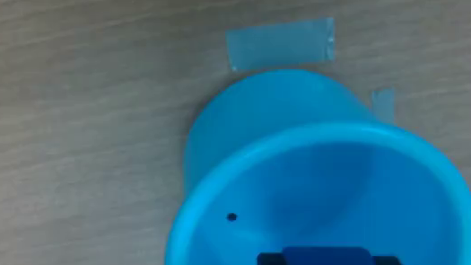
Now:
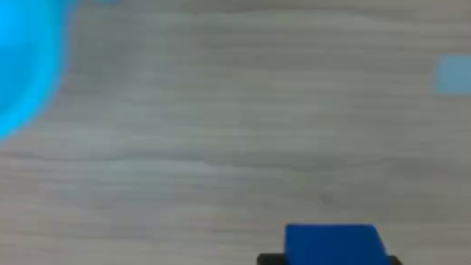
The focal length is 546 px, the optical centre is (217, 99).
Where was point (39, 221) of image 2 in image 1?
out of view
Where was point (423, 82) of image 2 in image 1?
out of view
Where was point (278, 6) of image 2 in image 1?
out of view
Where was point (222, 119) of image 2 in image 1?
out of view
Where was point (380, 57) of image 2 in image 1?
out of view
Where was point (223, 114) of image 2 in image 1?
out of view
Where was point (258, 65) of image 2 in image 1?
out of view
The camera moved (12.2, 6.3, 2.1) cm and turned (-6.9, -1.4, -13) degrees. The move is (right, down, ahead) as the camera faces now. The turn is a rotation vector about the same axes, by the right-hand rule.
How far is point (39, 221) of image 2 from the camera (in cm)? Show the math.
In image 1: out of view, so can't triangulate
Depth ≈ 29.7 cm
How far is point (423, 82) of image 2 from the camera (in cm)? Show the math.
In image 1: out of view, so can't triangulate
Depth ≈ 24.8 cm
